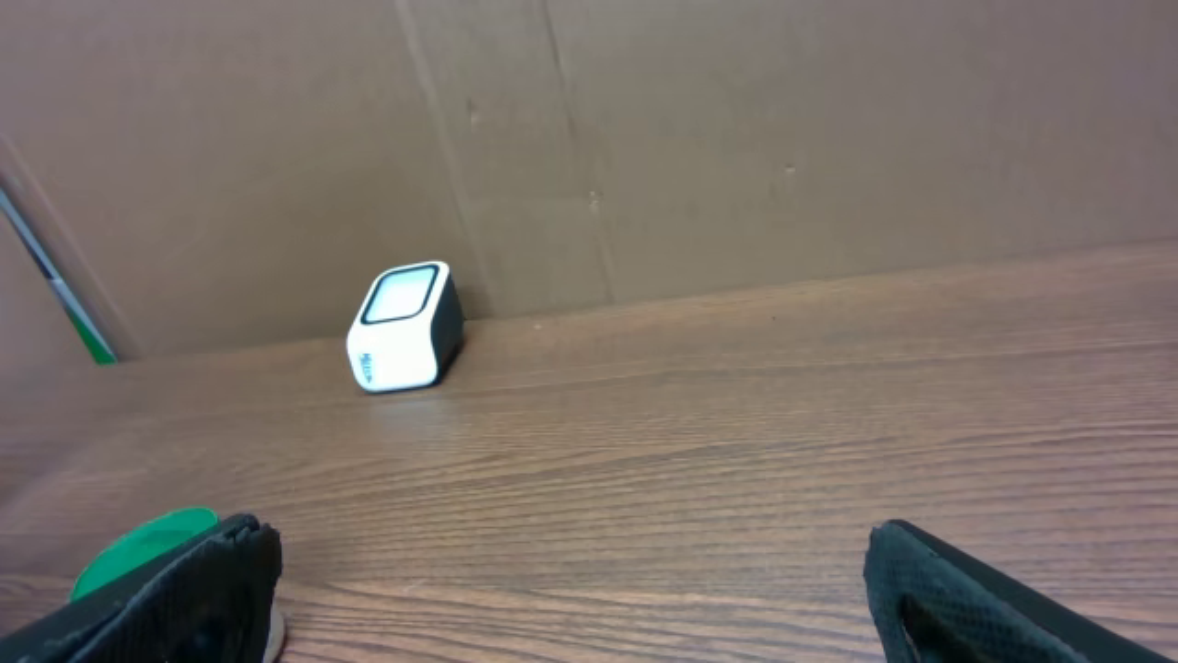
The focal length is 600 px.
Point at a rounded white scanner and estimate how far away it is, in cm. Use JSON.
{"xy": [407, 328], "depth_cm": 56.5}
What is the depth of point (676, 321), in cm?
58.5
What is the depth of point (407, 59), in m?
0.595
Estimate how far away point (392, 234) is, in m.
0.697
